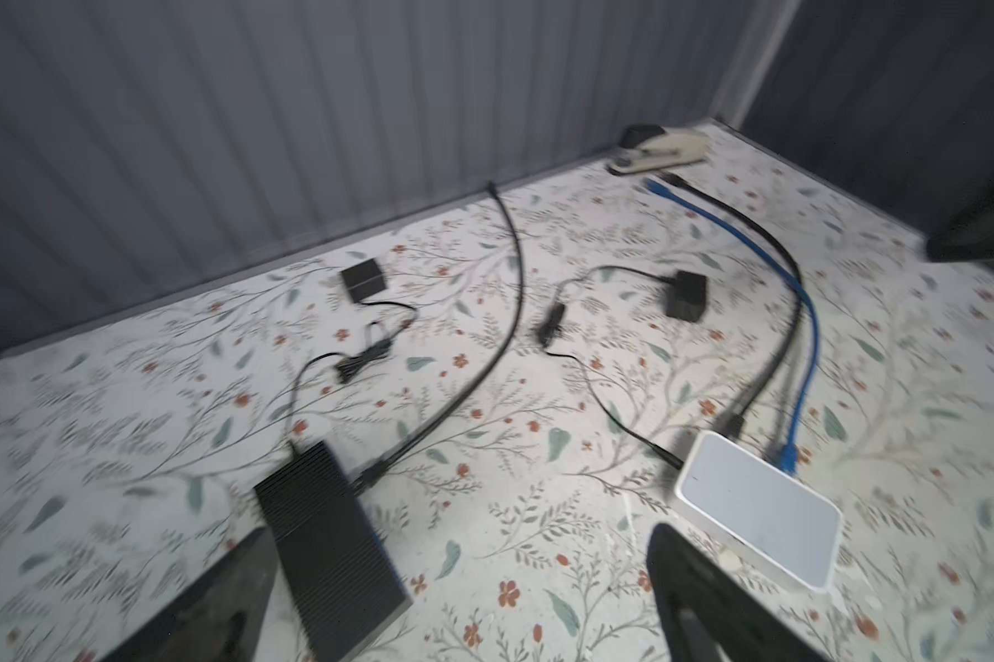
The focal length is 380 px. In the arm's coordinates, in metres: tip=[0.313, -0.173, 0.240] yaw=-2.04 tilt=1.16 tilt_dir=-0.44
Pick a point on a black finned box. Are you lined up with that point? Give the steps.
Black finned box: at (331, 537)
Going straight down, the gripper lands at: (479, 626)
Gap right in the picture ≈ -0.112 m
Gap up in the picture ≈ 0.053 m
Picture right, in the arm's axes = (cos(yaw), sin(yaw)) = (cos(-2.04), sin(-2.04)) = (-0.452, -0.892)
Picture up, in the arm's axes = (-sin(yaw), cos(yaw)) = (0.892, -0.452)
Move = gap right × picture right + gap up × picture up = -0.112 × (-0.452, -0.892) + 0.053 × (0.892, -0.452) = (0.098, 0.076) m
New position = tip + move = (0.313, -0.173) + (0.098, 0.076) = (0.411, -0.097) m
Length of the move = √(0.098² + 0.076²) = 0.124 m
Lined up (within 0.02 m)? 0.124 ≥ 0.02, so no
